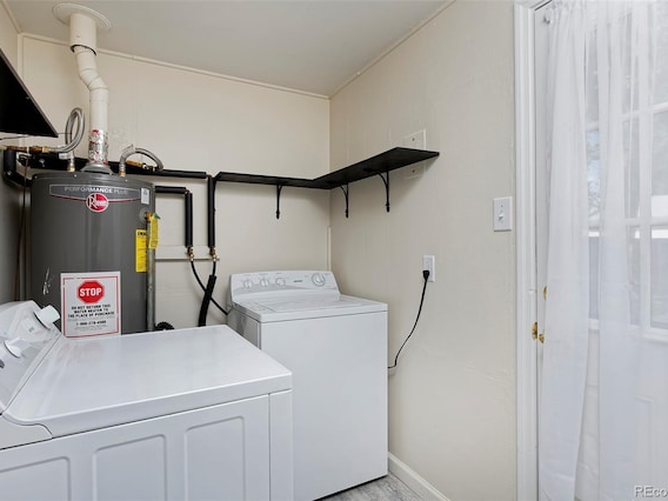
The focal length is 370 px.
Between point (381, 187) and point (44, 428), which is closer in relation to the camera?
point (44, 428)

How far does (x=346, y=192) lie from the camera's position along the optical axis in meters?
2.50

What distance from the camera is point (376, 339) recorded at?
75.8 inches

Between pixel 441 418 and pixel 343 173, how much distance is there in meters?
1.39

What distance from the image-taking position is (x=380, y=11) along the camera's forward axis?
1.73 metres

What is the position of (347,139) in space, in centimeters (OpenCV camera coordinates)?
(9, -77, 252)

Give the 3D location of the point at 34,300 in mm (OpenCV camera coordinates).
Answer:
(-1245, 208, 1521)

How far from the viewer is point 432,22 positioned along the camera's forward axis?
177 cm

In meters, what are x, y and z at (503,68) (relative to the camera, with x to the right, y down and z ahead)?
(0.67, -0.71, 1.43)

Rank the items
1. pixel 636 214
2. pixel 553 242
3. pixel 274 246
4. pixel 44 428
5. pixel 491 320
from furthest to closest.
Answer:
pixel 274 246, pixel 491 320, pixel 553 242, pixel 636 214, pixel 44 428

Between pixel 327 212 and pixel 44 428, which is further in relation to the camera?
pixel 327 212

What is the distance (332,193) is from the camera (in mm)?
2691

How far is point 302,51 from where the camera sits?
2.08m

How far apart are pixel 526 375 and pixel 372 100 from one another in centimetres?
171

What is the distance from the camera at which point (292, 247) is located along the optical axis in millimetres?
2582

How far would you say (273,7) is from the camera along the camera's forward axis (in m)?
1.69

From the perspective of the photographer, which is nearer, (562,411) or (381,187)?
(562,411)

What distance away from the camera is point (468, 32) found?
158cm

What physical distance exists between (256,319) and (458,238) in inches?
38.8

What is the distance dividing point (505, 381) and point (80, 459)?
1.38 metres

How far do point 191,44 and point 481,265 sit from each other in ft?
6.21

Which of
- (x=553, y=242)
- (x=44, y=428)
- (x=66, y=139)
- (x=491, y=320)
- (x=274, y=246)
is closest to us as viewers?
(x=44, y=428)

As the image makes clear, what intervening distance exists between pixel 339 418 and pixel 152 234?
128 cm
